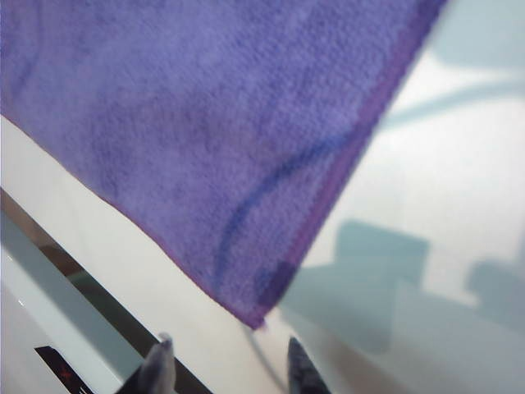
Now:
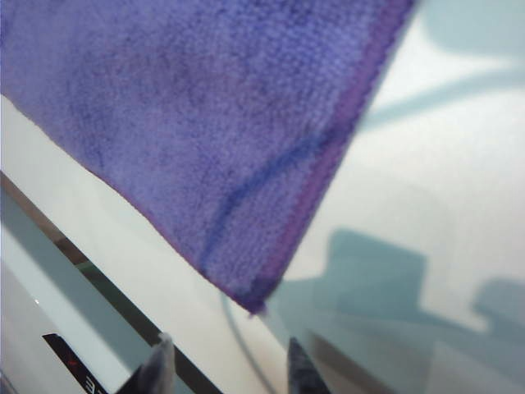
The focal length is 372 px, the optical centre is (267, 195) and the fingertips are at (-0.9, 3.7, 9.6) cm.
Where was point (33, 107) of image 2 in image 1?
[53, 143]
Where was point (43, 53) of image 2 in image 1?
[69, 98]
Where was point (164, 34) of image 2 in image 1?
[189, 98]
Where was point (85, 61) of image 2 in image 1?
[112, 109]
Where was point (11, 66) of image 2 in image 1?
[32, 105]
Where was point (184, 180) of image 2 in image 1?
[196, 212]
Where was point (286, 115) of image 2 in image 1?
[291, 167]
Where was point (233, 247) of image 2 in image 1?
[239, 272]
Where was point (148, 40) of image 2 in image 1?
[174, 100]
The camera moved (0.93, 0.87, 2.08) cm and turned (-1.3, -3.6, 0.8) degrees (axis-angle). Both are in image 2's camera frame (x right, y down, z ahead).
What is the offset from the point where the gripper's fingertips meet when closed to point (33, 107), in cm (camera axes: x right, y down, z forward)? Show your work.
In image 1: (53, 143)
Lens distortion: small
Corrected for the turn = (53, 143) rotated by (1.3, 3.6, -0.8) degrees = (82, 139)
Parallax in x = 82 - 33 = 49 px
Pixels from centre = 82 - 267 = -185 px
Depth = (focal length * move right - pixels from centre * move ahead) / parallax = (372 * 0.93 - (-185) * 2.08) / 49 = (345.96 - (-384.8)) / 49 = 730.76 / 49 = 14.9 cm
Right of the camera = (x - centre x) * depth / focal length = (33 - 267) * 14.9 / 372 = -9.4 cm
Down from the camera = (y - centre y) * depth / focal length = (107 - 195) * 14.9 / 372 = -3.5 cm
Offset = (right, down, depth) - fingertips = (-9.4, -3.5, 14.9) - (-0.9, 3.7, 9.6) = (-8.5, -7.2, 5.3) cm
Between the fingers? no
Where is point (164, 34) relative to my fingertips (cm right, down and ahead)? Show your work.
In image 1: (189, 98)
Lens distortion: small
Corrected for the turn = (189, 98) rotated by (1.3, 3.6, -0.8) degrees = (211, 91)
Parallax in y = 91 - 34 = 57 px
Pixels from centre = 91 - 195 = -104 px
Depth = (focal length * move down - pixels from centre * move ahead) / parallax = (372 * 0.87 - (-104) * 2.08) / 57 = (323.64 - (-216.32)) / 57 = 539.96 / 57 = 9.5 cm
Right of the camera = (x - centre x) * depth / focal length = (164 - 267) * 9.5 / 372 = -2.6 cm
Down from the camera = (y - centre y) * depth / focal length = (34 - 195) * 9.5 / 372 = -4.1 cm
Offset = (right, down, depth) - fingertips = (-2.6, -4.1, 9.5) - (-0.9, 3.7, 9.6) = (-1.7, -7.8, -0.1) cm
Between the fingers? no
